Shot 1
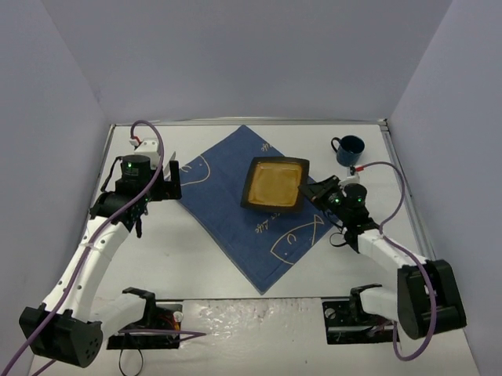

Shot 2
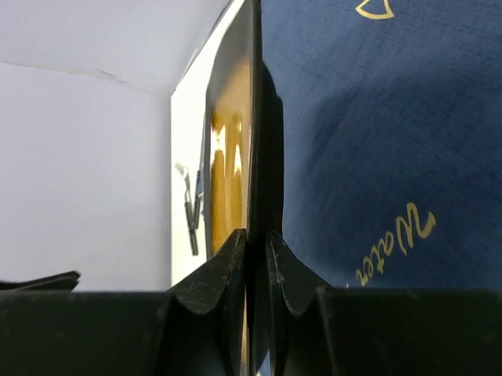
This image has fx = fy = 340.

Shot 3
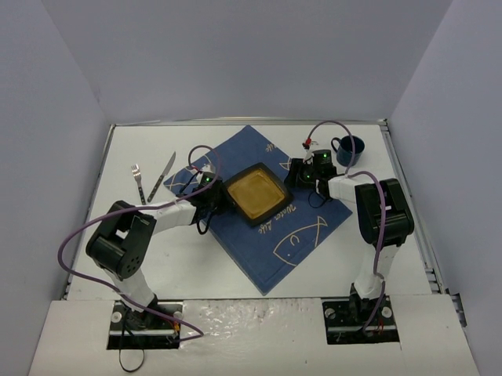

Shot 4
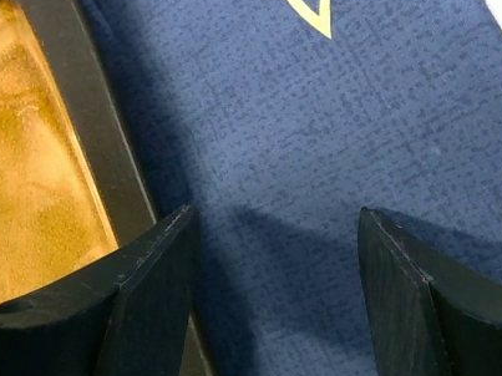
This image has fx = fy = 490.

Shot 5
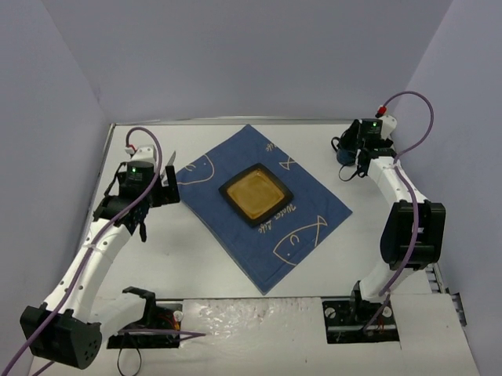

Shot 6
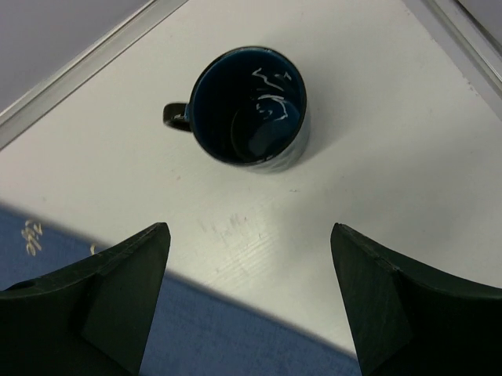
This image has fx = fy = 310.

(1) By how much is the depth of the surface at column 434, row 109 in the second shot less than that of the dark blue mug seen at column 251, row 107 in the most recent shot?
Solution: 77 millimetres
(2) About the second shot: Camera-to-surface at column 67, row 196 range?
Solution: 776 millimetres
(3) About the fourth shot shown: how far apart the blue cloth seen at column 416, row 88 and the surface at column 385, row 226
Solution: 43 millimetres
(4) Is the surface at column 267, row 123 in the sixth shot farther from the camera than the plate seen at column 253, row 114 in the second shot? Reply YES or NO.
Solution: YES
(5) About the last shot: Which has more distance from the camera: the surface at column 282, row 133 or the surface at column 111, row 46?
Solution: the surface at column 111, row 46
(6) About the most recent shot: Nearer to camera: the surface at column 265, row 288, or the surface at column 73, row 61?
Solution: the surface at column 265, row 288
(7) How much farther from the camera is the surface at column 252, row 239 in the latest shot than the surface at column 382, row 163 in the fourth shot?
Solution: 155 millimetres
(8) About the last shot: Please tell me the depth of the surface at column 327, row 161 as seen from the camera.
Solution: 288 millimetres
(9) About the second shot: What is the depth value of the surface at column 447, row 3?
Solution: 222 millimetres
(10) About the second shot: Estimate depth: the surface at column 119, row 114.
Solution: 866 millimetres
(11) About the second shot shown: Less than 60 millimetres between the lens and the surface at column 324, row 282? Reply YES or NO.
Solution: NO
